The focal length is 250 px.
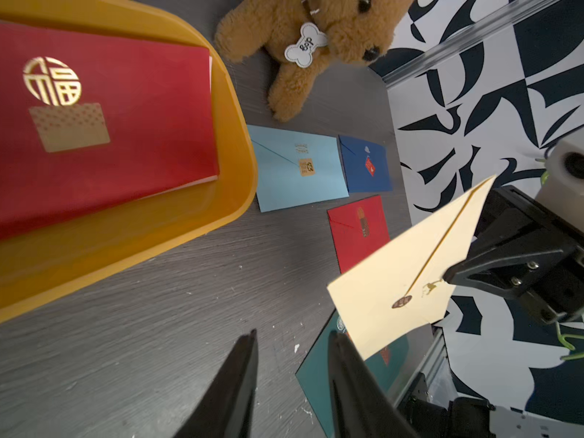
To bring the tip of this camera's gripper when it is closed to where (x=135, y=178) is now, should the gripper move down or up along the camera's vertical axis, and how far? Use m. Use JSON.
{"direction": "up", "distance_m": 0.078}

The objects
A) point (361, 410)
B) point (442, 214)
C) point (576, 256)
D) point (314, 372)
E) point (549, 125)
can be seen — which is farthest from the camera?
point (549, 125)

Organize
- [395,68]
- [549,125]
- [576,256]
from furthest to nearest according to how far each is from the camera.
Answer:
[395,68]
[549,125]
[576,256]

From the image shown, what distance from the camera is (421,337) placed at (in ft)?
2.057

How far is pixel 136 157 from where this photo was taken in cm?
18.9

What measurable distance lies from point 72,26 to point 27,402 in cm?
22.4

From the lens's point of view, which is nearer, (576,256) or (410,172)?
(576,256)

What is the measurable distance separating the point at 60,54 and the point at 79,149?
5.3cm

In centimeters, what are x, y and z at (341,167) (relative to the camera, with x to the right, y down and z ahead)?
(9.6, -9.4, 47.7)

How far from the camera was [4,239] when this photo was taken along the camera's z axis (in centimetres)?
15.2

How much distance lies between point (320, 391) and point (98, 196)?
0.340 m

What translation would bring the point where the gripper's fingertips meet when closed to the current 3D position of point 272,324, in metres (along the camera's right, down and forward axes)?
(-0.023, 0.072, 0.204)

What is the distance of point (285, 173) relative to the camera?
35.8 cm

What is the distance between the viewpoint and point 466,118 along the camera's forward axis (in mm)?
671

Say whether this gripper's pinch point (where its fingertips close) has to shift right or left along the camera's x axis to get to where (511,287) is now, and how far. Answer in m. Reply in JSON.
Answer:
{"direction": "right", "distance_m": 0.182}

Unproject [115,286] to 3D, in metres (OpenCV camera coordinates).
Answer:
(-0.141, 0.050, 0.195)

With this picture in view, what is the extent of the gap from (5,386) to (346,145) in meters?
0.513

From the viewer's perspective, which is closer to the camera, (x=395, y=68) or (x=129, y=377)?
(x=129, y=377)

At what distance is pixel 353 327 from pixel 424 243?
77 mm

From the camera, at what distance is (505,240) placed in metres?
0.195

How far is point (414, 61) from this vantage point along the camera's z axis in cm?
70.8

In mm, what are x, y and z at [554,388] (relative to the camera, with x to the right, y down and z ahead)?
(620, 375, 601)

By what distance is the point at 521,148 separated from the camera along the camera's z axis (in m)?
0.607

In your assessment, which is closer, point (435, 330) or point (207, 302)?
point (207, 302)

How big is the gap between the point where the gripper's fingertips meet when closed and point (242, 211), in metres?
0.135

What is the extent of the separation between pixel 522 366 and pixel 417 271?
2.451ft

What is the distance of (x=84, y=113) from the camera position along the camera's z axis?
158 millimetres
